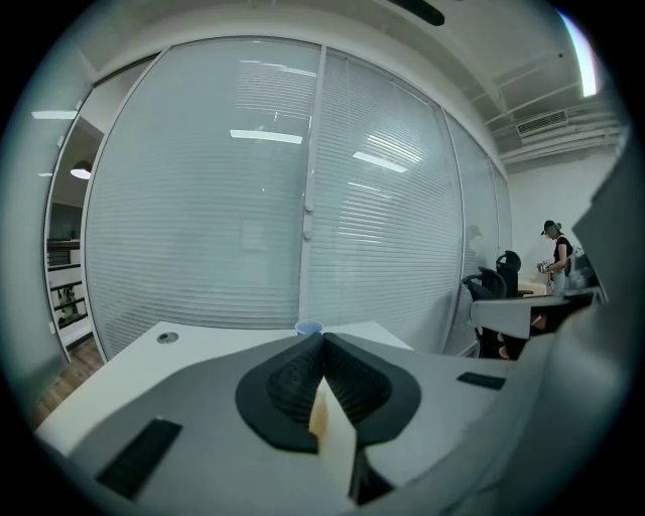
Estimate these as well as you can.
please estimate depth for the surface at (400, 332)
71.6 centimeters
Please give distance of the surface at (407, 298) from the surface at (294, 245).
62.7 centimeters
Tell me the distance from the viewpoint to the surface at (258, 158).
46.4 centimeters
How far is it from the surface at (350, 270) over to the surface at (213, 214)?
54.3 centimeters
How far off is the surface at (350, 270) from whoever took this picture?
60.1 centimeters
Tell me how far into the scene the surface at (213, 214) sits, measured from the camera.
43.6 centimeters
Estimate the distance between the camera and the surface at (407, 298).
71.0 centimeters
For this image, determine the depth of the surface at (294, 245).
52.6 centimeters
